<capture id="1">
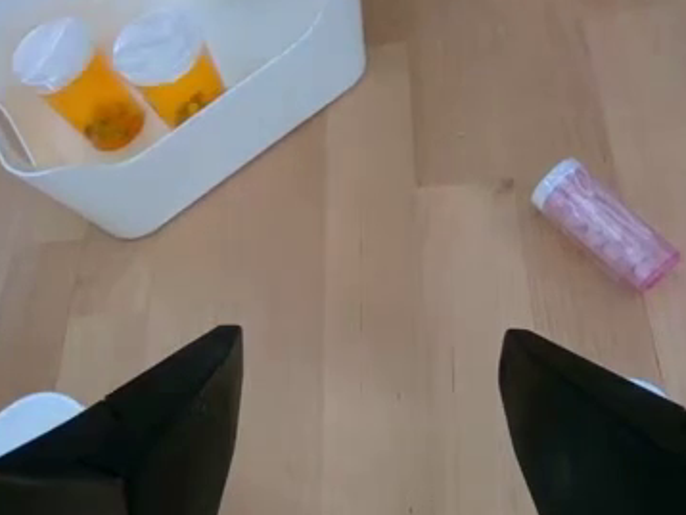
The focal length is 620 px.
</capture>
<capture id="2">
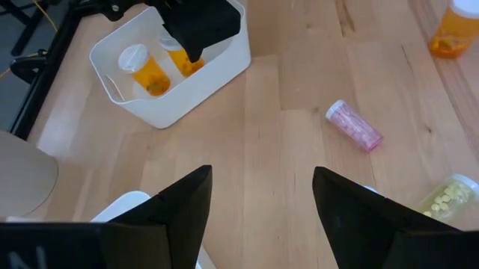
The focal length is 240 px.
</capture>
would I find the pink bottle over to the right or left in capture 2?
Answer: right
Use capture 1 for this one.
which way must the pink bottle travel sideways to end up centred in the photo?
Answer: left
